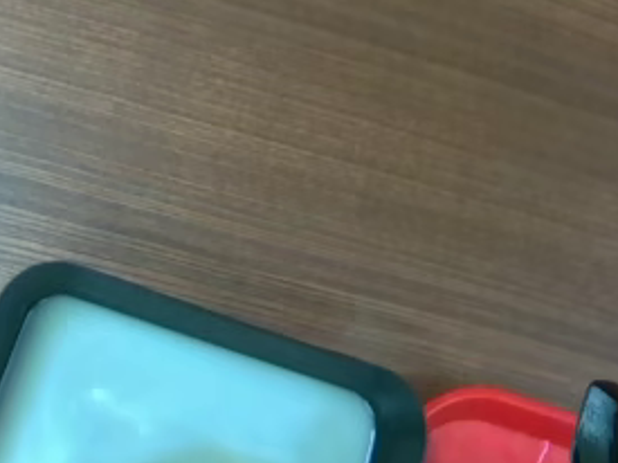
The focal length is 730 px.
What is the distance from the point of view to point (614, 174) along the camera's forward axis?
428 mm

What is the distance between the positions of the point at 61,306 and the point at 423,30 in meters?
0.252

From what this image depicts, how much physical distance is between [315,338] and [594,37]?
0.252 meters

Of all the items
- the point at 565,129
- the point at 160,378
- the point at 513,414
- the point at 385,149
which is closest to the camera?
the point at 160,378

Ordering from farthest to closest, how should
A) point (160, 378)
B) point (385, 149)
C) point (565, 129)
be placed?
point (565, 129) → point (385, 149) → point (160, 378)

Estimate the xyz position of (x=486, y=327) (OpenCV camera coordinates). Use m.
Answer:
(0.087, 0.047, 0.386)

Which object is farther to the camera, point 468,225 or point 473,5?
point 473,5

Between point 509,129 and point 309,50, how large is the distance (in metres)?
0.119

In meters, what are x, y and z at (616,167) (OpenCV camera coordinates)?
(0.170, -0.037, 0.430)

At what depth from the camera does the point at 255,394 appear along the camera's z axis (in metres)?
0.343

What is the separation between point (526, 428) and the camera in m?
0.371

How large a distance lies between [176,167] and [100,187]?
40 millimetres

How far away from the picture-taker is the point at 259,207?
37.1cm

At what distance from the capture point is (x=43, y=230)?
0.340 metres

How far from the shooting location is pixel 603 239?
0.415 meters

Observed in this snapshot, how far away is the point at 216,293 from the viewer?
35.5cm

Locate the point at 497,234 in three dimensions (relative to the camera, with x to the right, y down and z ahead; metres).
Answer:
(0.097, 0.001, 0.401)

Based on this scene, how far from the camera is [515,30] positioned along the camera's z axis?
0.437 meters

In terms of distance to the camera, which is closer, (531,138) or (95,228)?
(95,228)

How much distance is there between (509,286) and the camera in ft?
1.294

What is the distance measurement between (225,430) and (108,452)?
5.3cm

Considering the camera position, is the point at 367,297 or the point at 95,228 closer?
the point at 95,228

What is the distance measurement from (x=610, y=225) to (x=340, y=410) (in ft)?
0.603
